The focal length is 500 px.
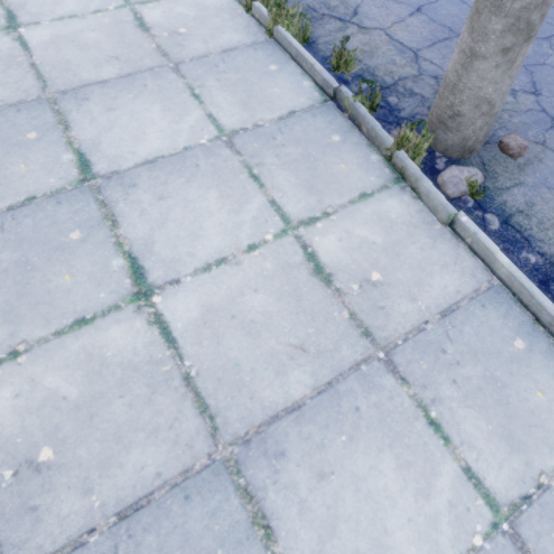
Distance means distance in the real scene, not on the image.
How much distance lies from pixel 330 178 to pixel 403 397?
5.36 ft

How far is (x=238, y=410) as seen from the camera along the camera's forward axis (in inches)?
108

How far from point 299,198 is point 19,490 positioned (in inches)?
87.6

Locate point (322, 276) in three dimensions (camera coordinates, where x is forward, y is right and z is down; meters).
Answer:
(3.18, 0.30, -0.02)

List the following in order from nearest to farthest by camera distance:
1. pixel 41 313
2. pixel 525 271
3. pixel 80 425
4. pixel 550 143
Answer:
pixel 80 425, pixel 41 313, pixel 525 271, pixel 550 143

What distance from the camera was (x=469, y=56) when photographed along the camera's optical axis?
121 inches

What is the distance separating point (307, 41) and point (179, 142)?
1.72 meters

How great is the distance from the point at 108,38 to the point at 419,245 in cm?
326

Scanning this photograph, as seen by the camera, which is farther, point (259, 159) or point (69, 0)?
point (69, 0)

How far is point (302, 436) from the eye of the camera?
2.69m

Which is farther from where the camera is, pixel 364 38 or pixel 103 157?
pixel 364 38

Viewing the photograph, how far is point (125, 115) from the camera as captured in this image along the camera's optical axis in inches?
150

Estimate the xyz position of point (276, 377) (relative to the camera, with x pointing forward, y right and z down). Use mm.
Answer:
(2841, 10, 526)

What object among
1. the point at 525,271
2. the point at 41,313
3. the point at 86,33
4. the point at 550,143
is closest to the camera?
the point at 41,313

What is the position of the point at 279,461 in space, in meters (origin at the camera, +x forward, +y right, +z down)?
(2.63, 0.03, 0.89)

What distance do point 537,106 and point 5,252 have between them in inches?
172

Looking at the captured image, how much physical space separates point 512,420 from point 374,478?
0.85m

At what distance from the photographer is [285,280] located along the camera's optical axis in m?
3.15

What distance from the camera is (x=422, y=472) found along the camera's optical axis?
263 centimetres

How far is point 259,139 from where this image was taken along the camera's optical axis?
3770 millimetres

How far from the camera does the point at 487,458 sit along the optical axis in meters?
2.67

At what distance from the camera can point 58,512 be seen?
2498 mm

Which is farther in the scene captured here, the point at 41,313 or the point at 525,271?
the point at 525,271
